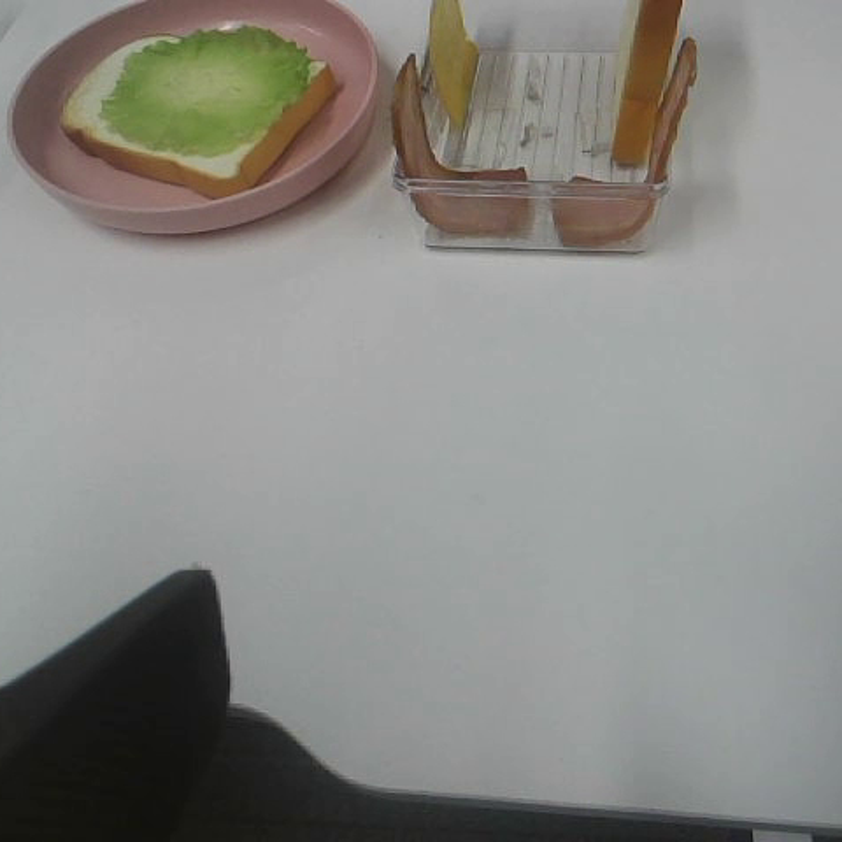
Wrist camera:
Query: The plate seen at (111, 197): left or right of the hand? Reply in plain English.
Result: Confirmed: left.
Query: What's the approach distance from the fingertips to the plate, in cm? No need to be exact. Reply in plain English.
Result: 38 cm in the pointing direction.
